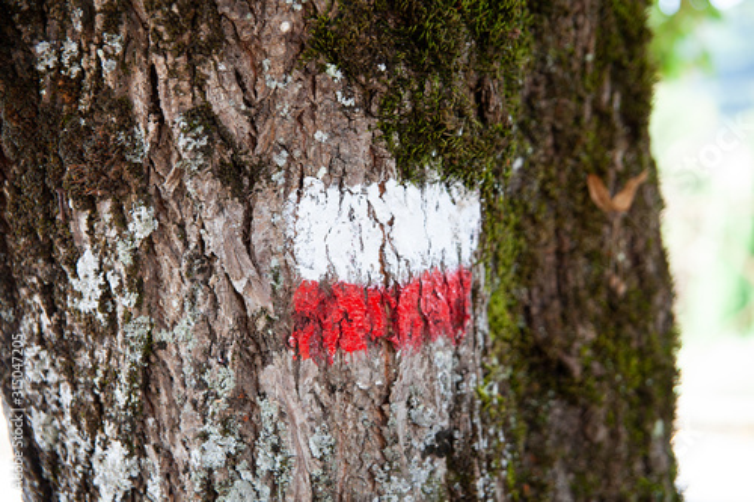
Please report the distance between the lens and the dry brown leaf @ 619,198. Report lengths in centimetres. -> About 41.8 centimeters
Checking: how far is the painted trail marker from my camera right now? Report lengths in centimetres. -> About 34.8 centimeters
Any idea how far the dry brown leaf @ 619,198 is from the red paint stripe @ 379,314? Report lengths in centimetres. -> About 17.9 centimeters
Point 441,61 closer than 20 centimeters to the lens? -> No
If I'm looking through this camera, how far away is the red paint stripe @ 379,314? Report lengths in centimetres. -> About 34.9 centimeters
